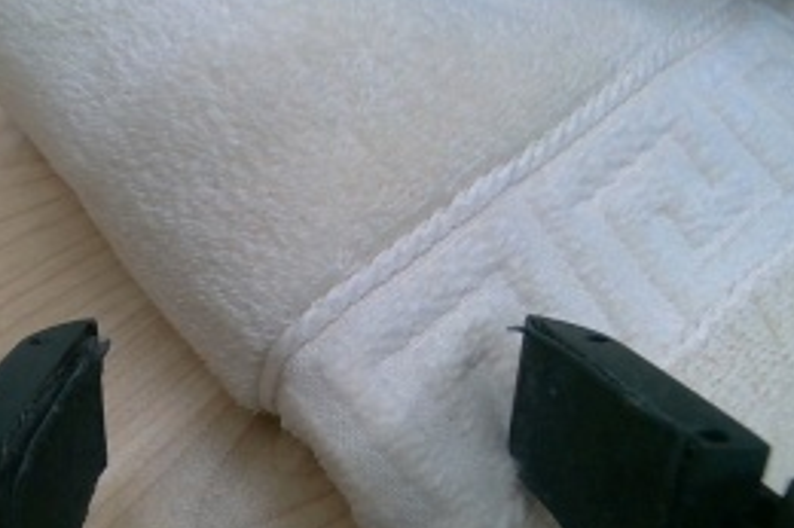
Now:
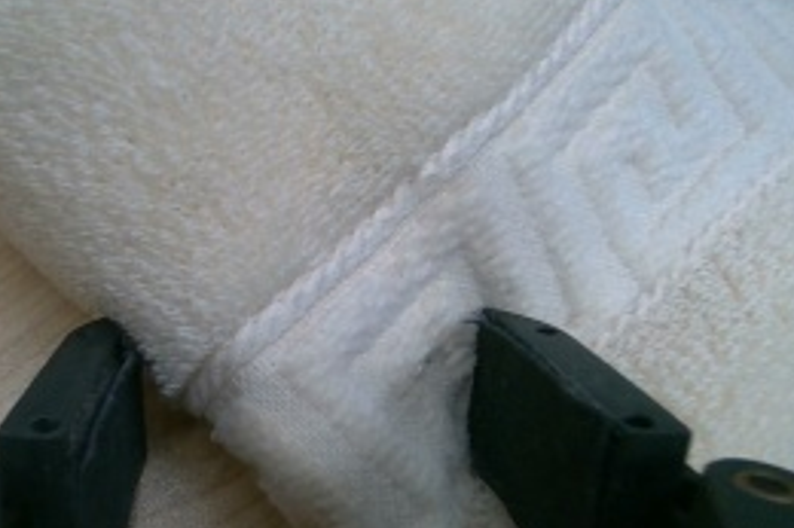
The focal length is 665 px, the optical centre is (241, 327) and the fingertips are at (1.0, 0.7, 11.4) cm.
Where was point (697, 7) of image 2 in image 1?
[727, 90]
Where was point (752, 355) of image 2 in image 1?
[789, 396]
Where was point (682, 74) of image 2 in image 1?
[709, 143]
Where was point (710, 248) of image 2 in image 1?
[751, 292]
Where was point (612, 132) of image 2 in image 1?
[639, 187]
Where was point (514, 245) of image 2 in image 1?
[547, 270]
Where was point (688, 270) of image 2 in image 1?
[732, 309]
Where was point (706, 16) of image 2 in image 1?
[736, 97]
